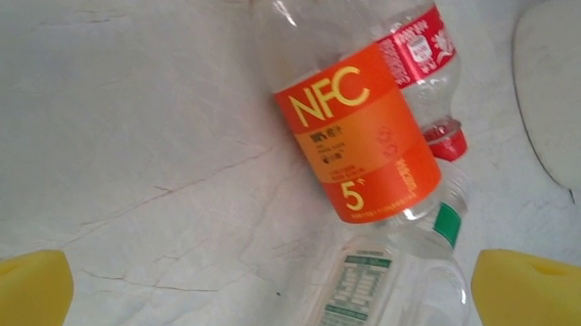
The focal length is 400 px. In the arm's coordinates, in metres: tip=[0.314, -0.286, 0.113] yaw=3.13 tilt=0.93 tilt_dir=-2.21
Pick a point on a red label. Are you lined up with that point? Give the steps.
Red label: at (418, 49)
Where the gripper would land, going straight down: (131, 252)
Error right in the image ≈ 0.122 m
Error up in the image ≈ 0.099 m
Image right, in the arm's axes = (cos(yaw), sin(yaw)) = (cos(3.13), sin(3.13)) = (-1.000, 0.012)
Image up, in the arm's axes = (-sin(yaw), cos(yaw)) = (-0.012, -1.000)
Move = error right × image right + error up × image up = 0.122 × (-1.000, 0.012) + 0.099 × (-0.012, -1.000) = (-0.123, -0.098) m
Goal = tip + move = (0.314, -0.286) + (-0.123, -0.098) = (0.191, -0.384) m
Length of the move = √((-0.123)² + (-0.098)²) = 0.157 m
Lined up (within 0.02 m)? 0.157 ≥ 0.02, so no
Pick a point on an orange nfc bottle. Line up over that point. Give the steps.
Orange nfc bottle: at (346, 110)
Where the gripper would land, going straight down: (131, 252)
Error right in the image ≈ 0.070 m
Error up in the image ≈ 0.059 m
Image right, in the arm's axes = (cos(yaw), sin(yaw)) = (cos(3.13), sin(3.13)) = (-1.000, 0.012)
Image up, in the arm's axes = (-sin(yaw), cos(yaw)) = (-0.012, -1.000)
Move = error right × image right + error up × image up = 0.070 × (-1.000, 0.012) + 0.059 × (-0.012, -1.000) = (-0.071, -0.058) m
Goal = tip + move = (0.314, -0.286) + (-0.071, -0.058) = (0.243, -0.344) m
Length of the move = √((-0.071)² + (-0.058)²) = 0.092 m
Lined up to begin with (within 0.02 m)? 0.092 ≥ 0.02, so no
